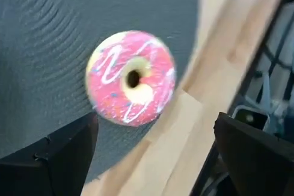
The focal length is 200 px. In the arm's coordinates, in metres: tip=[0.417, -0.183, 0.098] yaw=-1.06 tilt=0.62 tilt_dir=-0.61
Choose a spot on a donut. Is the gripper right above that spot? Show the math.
Donut: at (130, 77)
Going straight down, the gripper lands at: (122, 110)
Offset right in the image ≈ 0.010 m
Offset up in the image ≈ 0.024 m
Image right, in the arm's axes = (cos(yaw), sin(yaw)) = (cos(-1.06), sin(-1.06)) = (0.489, -0.872)
Image up, in the arm's axes = (-sin(yaw), cos(yaw)) = (0.872, 0.489)
Move = offset right · image right + offset up · image up = 0.010 · (0.489, -0.872) + 0.024 · (0.872, 0.489) = (0.026, 0.003) m
New position = tip + move = (0.417, -0.183) + (0.026, 0.003) = (0.443, -0.180) m
Length of the move = √(0.026² + 0.003²) = 0.026 m
Lined up (within 0.02 m)? 0.026 ≥ 0.02, so no
